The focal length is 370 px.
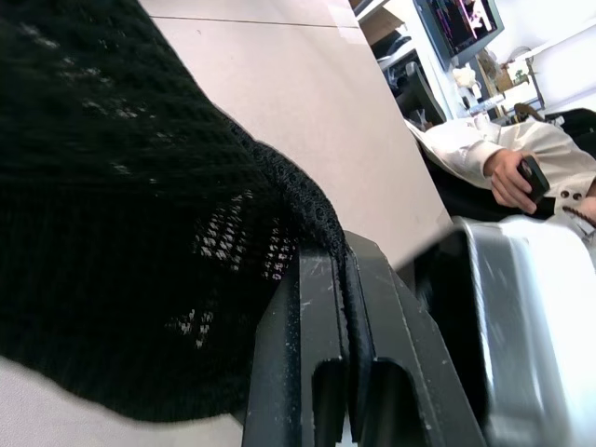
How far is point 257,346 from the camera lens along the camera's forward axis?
6.1 centimetres

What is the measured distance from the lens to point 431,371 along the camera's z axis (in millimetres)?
58

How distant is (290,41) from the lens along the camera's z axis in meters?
0.397

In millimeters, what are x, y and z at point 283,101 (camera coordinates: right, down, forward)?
(-14, -118, 350)

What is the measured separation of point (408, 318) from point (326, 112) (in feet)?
1.222

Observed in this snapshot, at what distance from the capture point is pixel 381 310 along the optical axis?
65 millimetres

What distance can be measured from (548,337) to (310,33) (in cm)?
44.7

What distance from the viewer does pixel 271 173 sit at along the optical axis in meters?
0.092

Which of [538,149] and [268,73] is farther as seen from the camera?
[538,149]

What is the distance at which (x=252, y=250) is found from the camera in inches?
4.35

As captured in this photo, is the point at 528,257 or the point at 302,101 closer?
the point at 528,257

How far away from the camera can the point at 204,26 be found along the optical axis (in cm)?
29.5

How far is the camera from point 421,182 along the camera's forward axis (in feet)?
1.978

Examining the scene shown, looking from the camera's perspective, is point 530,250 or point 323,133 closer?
point 530,250

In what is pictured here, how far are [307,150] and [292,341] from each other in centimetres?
30.8

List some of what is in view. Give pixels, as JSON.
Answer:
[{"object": "soft black mesh-weave drawstring pouch", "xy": [122, 234]}]

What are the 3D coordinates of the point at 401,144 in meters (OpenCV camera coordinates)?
(0.162, -0.126, 0.573)

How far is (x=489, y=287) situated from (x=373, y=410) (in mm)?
36
